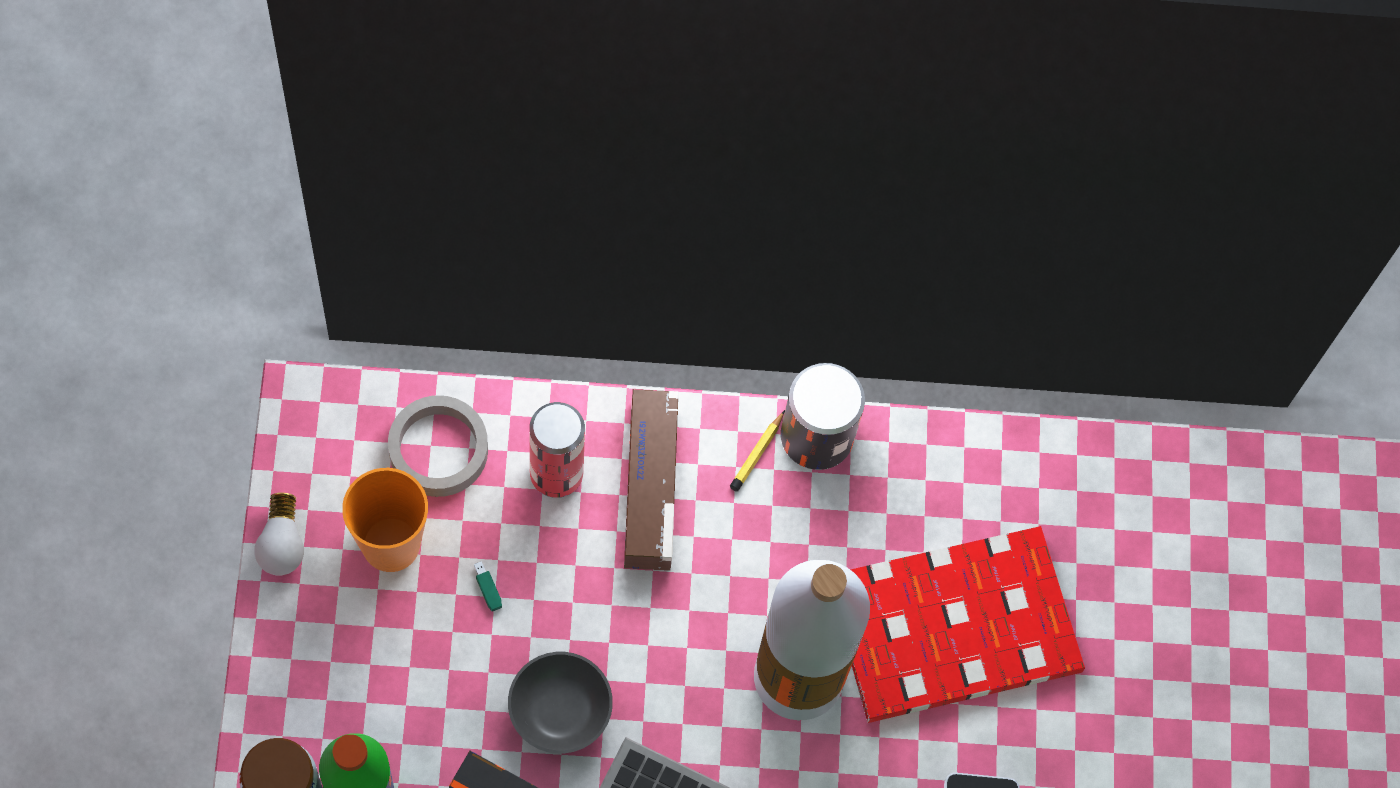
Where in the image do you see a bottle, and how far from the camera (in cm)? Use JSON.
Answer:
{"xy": [810, 639], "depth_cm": 249.0}

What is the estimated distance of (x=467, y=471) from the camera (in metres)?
2.765

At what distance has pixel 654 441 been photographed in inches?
109.01

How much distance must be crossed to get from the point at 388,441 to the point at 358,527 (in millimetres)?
100

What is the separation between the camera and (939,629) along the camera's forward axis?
8.993 ft

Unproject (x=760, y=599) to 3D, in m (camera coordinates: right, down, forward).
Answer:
(0.059, 0.201, 2.759)

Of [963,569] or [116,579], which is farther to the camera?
[116,579]

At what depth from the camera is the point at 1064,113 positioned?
285.6 cm

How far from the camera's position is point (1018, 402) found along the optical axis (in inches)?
139.95

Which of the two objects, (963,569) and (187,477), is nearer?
(963,569)

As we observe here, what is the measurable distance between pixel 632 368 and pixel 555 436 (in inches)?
34.71

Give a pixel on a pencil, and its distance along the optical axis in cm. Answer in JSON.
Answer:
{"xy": [756, 453], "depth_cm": 280.4}

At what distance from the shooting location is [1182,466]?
2.833m

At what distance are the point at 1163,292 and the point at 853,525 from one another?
0.653 meters

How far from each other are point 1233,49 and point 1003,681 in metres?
0.649

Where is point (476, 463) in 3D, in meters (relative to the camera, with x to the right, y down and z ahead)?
(-0.220, 0.068, 2.769)

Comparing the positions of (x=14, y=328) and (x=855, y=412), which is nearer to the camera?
(x=855, y=412)

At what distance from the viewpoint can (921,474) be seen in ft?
9.236

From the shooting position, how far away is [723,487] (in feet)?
9.183
